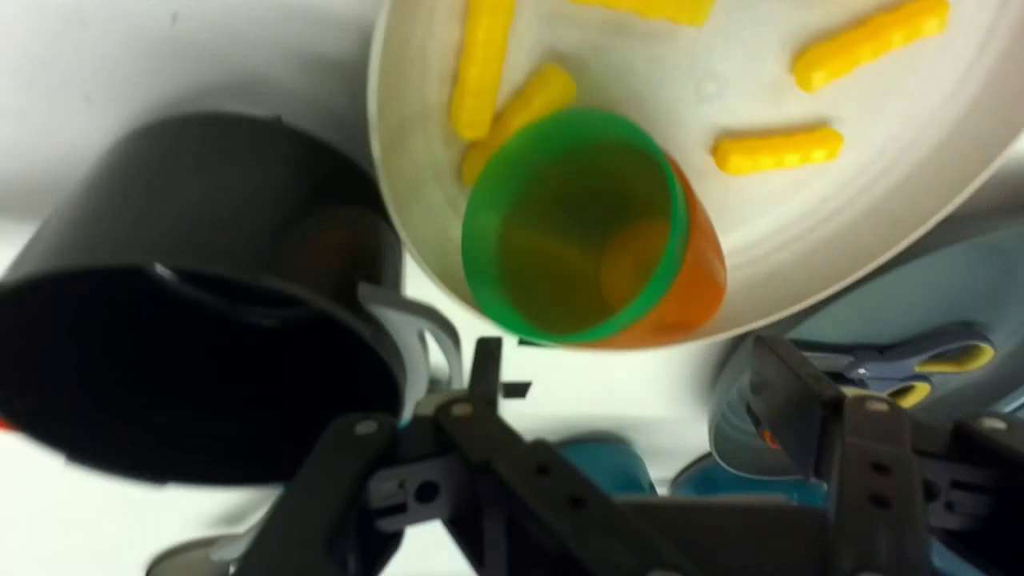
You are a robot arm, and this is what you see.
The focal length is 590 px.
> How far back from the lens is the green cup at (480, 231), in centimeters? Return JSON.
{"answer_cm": 19.4}
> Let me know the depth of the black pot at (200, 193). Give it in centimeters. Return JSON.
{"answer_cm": 17.3}
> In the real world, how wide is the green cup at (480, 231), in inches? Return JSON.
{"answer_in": 2.9}
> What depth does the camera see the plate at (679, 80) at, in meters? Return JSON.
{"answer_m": 0.219}
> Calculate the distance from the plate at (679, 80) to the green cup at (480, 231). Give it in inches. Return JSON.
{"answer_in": 3.8}
